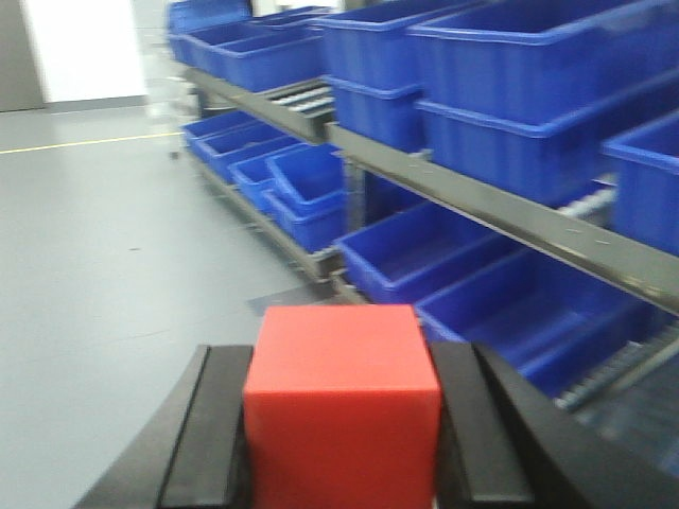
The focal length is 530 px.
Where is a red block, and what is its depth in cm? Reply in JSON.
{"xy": [343, 392], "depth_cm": 8.6}
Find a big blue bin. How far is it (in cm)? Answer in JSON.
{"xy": [520, 60], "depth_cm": 88.0}
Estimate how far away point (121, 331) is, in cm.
217.8
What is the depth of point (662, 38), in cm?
103.1
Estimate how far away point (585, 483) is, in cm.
6.7
